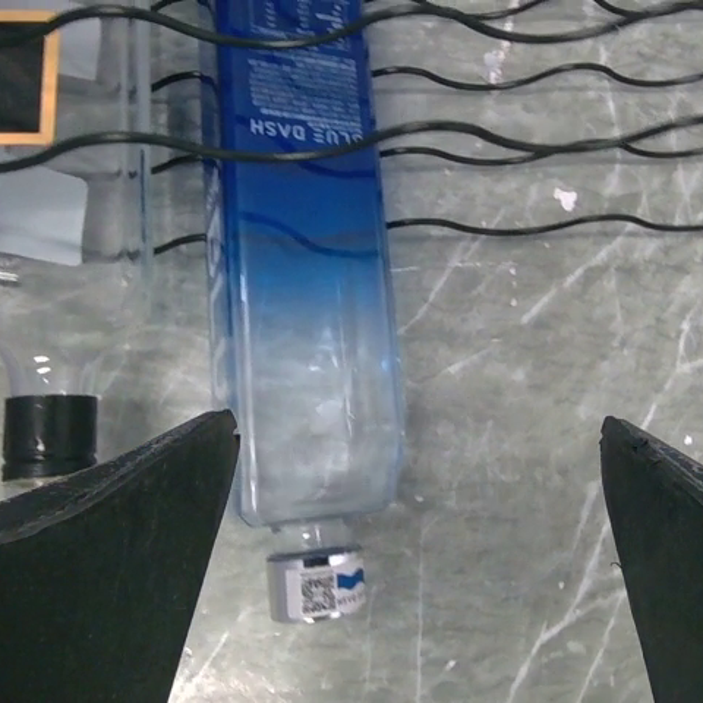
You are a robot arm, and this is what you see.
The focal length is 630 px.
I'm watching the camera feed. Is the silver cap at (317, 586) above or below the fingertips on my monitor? Below.
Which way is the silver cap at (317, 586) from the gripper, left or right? Left.
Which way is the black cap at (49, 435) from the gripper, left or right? Left.
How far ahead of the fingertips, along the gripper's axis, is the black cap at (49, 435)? 3.2 cm.
